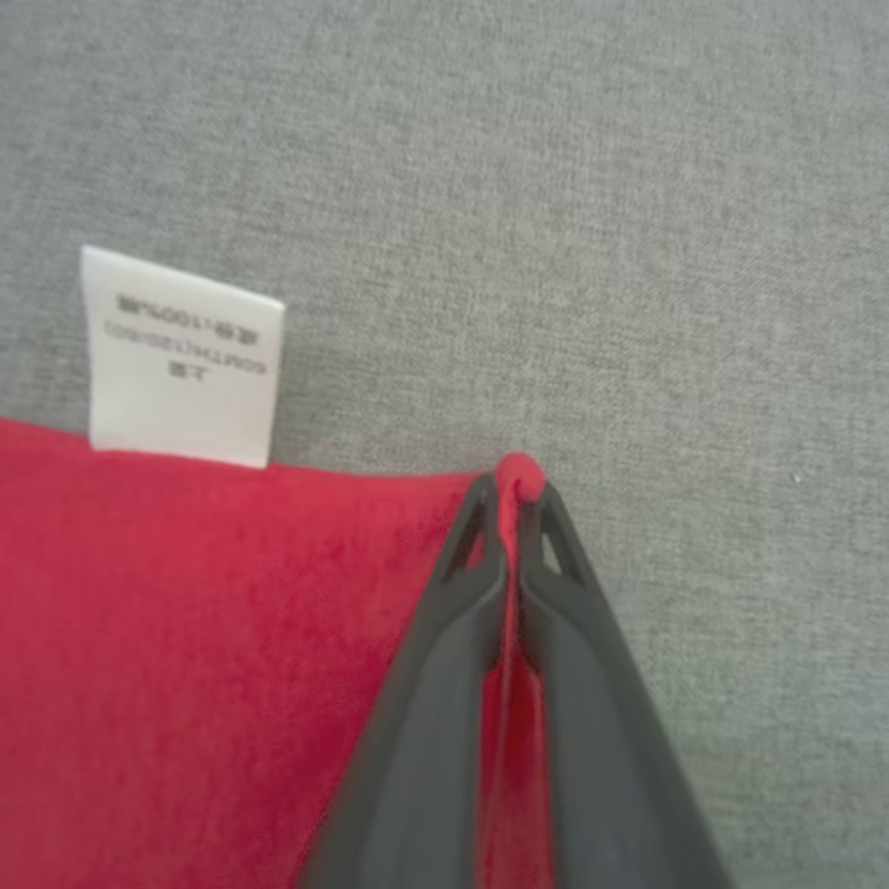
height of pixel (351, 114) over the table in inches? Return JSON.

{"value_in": 0.0}

